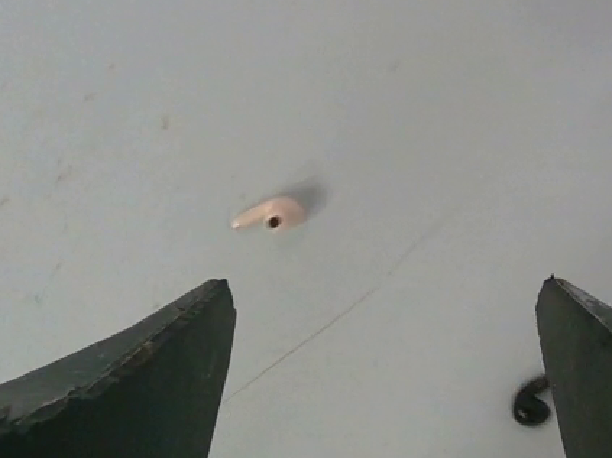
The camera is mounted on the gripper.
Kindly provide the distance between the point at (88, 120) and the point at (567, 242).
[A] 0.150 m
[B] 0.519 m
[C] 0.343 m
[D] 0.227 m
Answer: D
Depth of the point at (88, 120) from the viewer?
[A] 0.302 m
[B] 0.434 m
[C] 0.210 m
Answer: A
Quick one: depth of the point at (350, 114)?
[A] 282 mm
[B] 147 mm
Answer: A
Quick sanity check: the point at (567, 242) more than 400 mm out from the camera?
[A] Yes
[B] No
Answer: B
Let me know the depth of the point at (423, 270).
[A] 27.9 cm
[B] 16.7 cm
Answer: A
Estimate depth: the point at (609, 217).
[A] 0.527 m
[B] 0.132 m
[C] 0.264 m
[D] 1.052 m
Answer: C
